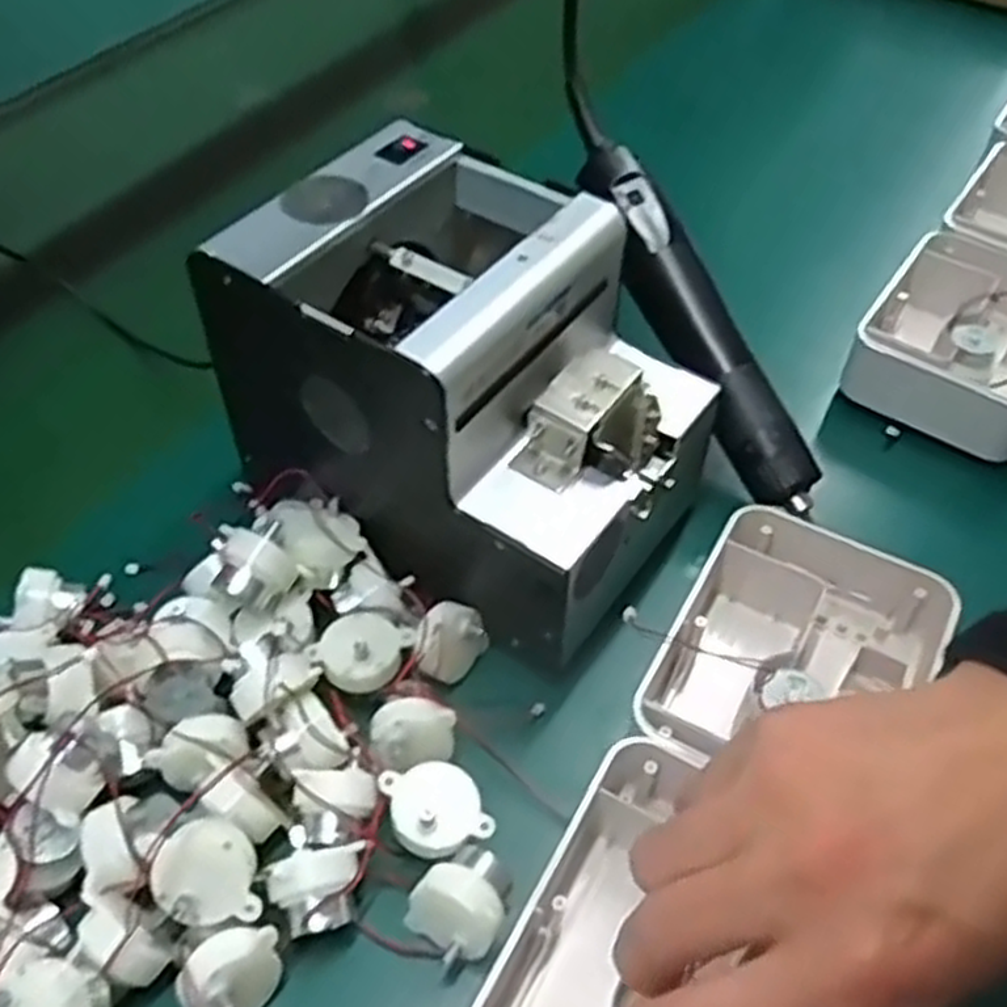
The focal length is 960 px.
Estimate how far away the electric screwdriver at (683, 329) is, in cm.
47.0
